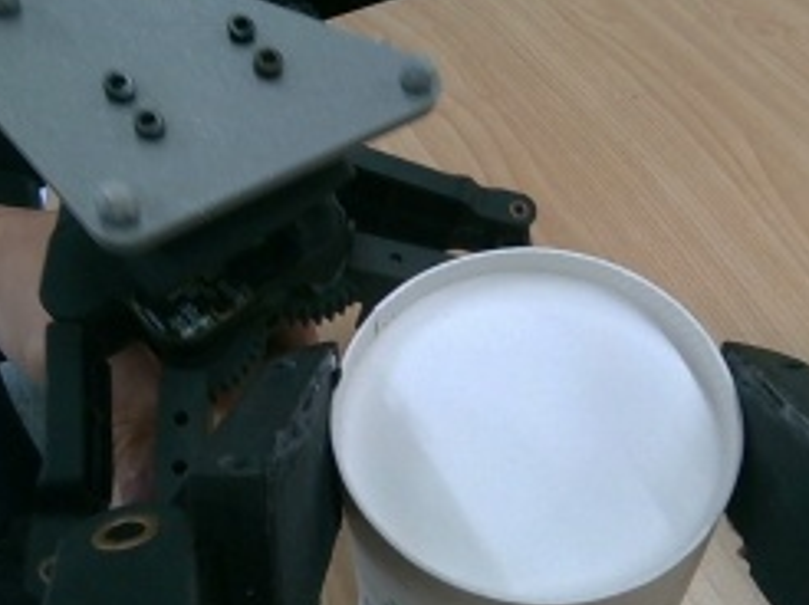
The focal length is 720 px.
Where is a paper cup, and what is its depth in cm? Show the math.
Position in the image: (537, 429)
Edge pixels: (354, 502), (729, 494)
Size in pixels = √((729 − 354)² + (502 − 494)²) = 375 px
Actual size ≈ 4.4 cm
Depth = focal length × actual size ÷ size in pixels = 720 × 4.4 ÷ 375 = 8.4 cm
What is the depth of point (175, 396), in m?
0.151
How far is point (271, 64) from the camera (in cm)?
12.1
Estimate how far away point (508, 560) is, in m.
0.080
